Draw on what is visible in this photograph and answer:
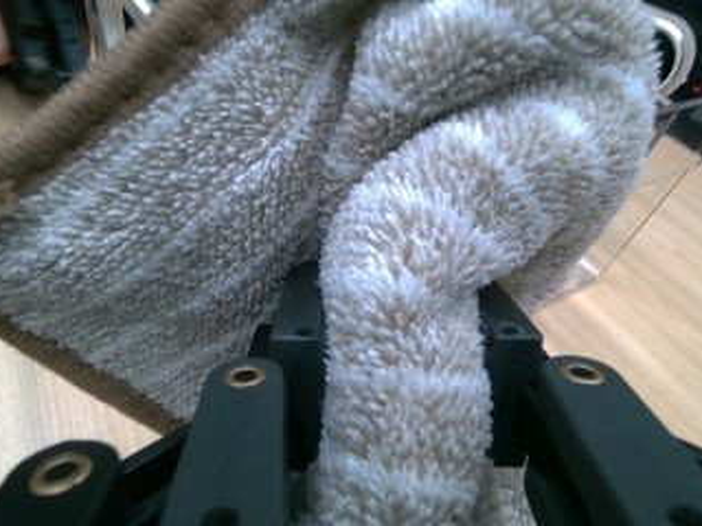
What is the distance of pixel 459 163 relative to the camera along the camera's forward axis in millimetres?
72

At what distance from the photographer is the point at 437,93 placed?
2.81 inches

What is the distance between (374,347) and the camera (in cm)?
7.1

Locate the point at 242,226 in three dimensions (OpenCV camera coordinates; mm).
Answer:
(-19, -6, 84)

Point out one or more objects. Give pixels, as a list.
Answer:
- brown hem [97,106]

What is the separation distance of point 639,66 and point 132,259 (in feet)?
0.28

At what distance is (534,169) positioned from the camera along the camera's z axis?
0.07m

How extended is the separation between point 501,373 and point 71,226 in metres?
0.07

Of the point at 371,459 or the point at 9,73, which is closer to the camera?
the point at 371,459

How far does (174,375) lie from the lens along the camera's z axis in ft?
0.31

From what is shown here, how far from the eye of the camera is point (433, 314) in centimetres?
7.2

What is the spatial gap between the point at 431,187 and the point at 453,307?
1.9 cm

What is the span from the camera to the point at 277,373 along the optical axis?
68mm

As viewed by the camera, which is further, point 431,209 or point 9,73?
point 9,73

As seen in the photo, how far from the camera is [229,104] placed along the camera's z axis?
0.09 m

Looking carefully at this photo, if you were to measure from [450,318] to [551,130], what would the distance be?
0.03 metres

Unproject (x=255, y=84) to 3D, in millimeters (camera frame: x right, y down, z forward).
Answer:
(-18, -34, 91)

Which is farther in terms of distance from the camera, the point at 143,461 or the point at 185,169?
the point at 185,169
